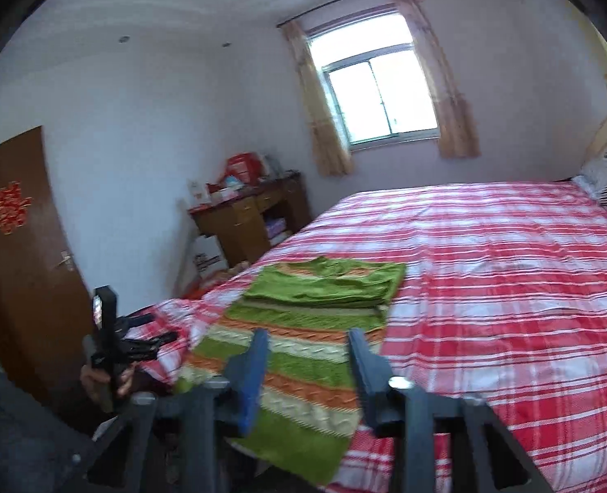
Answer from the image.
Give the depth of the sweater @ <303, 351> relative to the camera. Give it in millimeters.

426 mm

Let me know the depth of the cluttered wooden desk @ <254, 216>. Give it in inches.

85.1 in

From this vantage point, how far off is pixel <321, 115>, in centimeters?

230.0 cm

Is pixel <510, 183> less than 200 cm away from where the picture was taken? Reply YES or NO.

YES

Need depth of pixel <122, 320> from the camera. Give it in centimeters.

36.7 cm

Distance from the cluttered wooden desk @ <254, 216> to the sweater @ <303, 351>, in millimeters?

1843 mm

